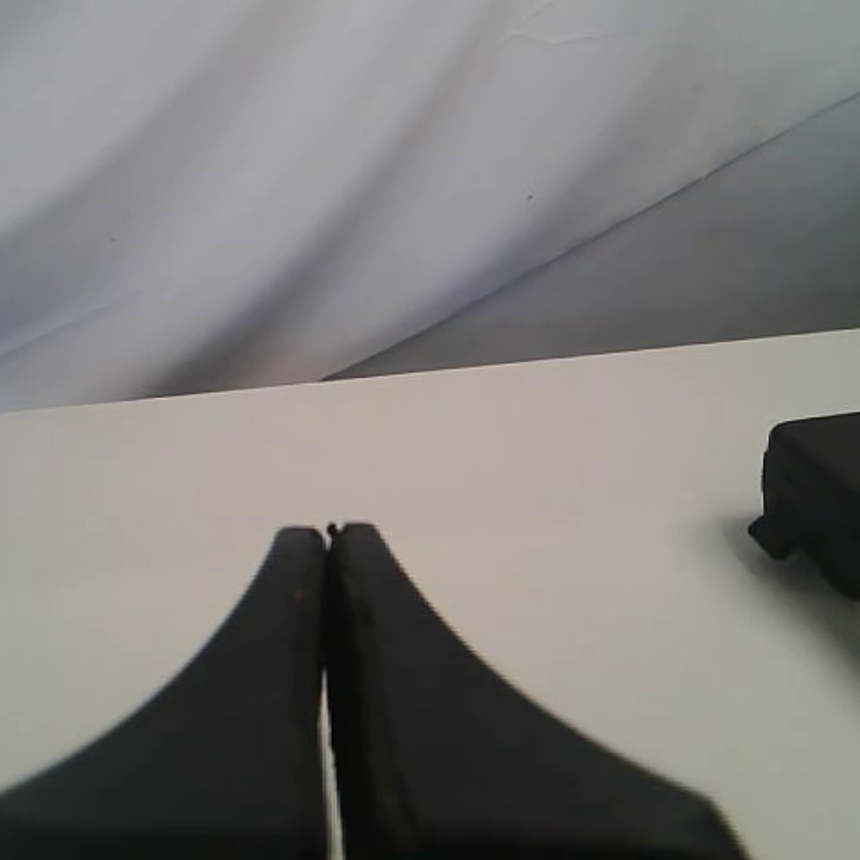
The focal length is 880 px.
(1) sideways move needed to align with the case at (835, 502) (centimeters)? A rough figure will do.
Solution: 23 right
(2) Is the case at (835, 502) still farther away than 17 cm along the line the tool tip is pointing? Return a boolean.
Solution: true
